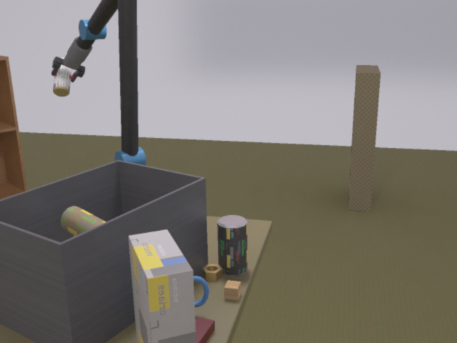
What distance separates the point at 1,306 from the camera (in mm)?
950

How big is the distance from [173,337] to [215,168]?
12.980ft

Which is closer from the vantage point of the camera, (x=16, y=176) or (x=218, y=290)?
(x=218, y=290)

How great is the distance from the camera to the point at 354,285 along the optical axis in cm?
270.7

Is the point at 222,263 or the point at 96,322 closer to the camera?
the point at 96,322

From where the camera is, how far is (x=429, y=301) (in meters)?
2.553

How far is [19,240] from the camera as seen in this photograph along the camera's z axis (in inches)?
33.56

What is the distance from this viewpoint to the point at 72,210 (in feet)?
3.389

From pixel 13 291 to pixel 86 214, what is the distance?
0.646 ft

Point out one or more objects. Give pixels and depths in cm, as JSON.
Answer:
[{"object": "can", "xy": [233, 245], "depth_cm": 110.0}, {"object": "cube", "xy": [232, 290], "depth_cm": 102.8}]

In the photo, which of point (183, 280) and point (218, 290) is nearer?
point (183, 280)

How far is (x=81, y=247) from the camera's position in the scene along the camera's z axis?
0.827 metres

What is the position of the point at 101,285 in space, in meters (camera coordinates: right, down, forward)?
(-0.218, 0.196, 0.879)

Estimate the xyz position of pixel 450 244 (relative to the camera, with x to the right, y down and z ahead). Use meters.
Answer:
(1.375, 0.448, 3.157)

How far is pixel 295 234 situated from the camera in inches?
131.12

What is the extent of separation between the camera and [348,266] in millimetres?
2909

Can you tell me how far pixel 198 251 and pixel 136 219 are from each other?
0.749 feet

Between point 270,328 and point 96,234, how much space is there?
1683 millimetres
